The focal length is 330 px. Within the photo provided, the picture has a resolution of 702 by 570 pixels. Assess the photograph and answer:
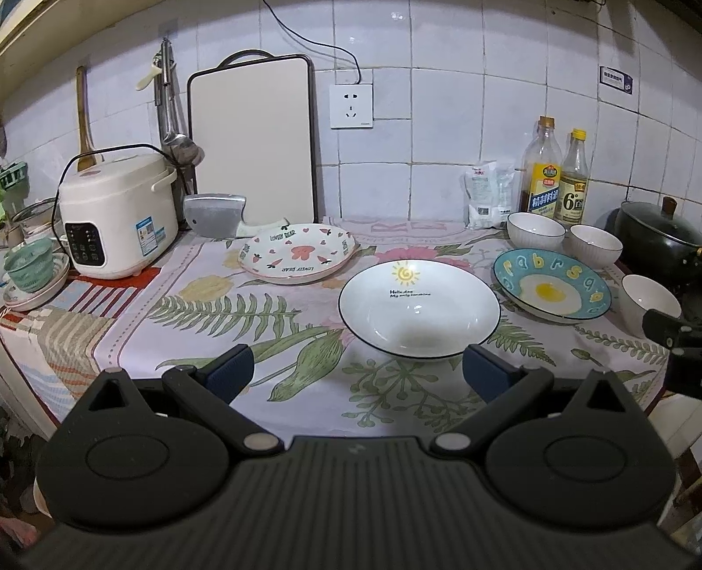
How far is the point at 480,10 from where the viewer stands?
471 millimetres

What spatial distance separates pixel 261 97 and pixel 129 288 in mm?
451

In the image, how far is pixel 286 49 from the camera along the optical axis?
0.543m

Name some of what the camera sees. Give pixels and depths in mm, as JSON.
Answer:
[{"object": "blue fried-egg plate", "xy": [551, 285], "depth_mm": 459}, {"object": "rice cooker", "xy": [119, 215], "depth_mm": 467}, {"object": "white sun plate", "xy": [419, 303], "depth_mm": 446}, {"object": "pink-patterned plate", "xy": [299, 252], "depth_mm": 583}]

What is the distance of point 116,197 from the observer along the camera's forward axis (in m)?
0.451

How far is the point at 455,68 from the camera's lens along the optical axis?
547 mm

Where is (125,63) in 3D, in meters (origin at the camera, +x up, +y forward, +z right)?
(0.510, 0.530, -0.561)

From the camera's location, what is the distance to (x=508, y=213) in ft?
2.133

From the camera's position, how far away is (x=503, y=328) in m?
0.396

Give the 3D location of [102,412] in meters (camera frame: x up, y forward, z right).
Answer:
(-0.035, 0.057, -0.062)

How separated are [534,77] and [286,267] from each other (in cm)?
64.6

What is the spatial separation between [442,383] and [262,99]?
59.6 centimetres

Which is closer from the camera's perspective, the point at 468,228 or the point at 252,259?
the point at 252,259

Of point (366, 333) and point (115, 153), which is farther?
point (115, 153)

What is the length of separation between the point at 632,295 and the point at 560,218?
310 mm

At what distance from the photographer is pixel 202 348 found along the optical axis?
38.1 centimetres

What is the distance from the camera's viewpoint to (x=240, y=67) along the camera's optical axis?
548 mm

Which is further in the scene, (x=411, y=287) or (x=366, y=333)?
(x=411, y=287)
